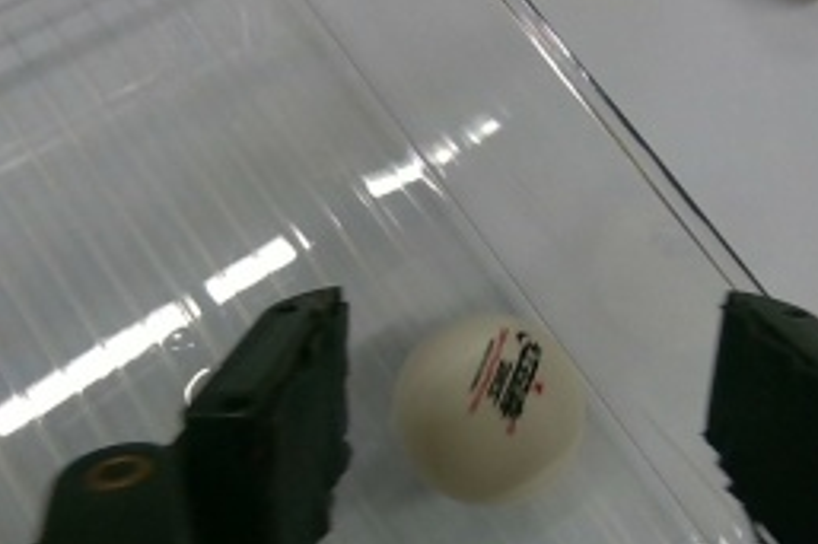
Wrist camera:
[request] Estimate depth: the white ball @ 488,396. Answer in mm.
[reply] 146 mm
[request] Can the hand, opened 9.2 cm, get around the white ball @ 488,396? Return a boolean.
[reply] true
